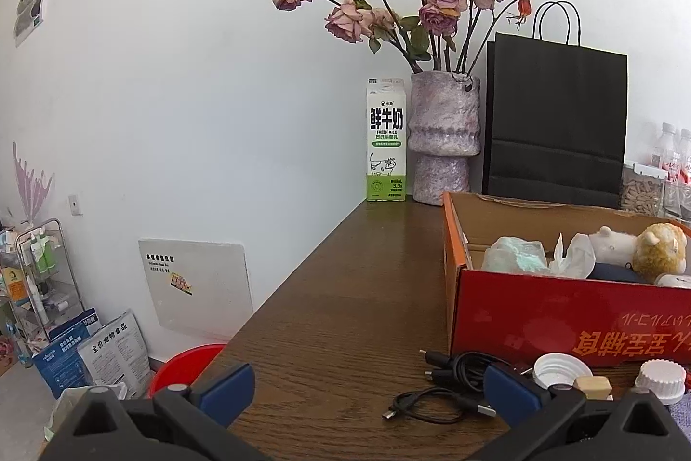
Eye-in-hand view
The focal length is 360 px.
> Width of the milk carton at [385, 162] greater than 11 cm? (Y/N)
N.
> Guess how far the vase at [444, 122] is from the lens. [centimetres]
55.6
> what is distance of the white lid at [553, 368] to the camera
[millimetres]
202
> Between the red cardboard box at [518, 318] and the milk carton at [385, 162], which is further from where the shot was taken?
milk carton
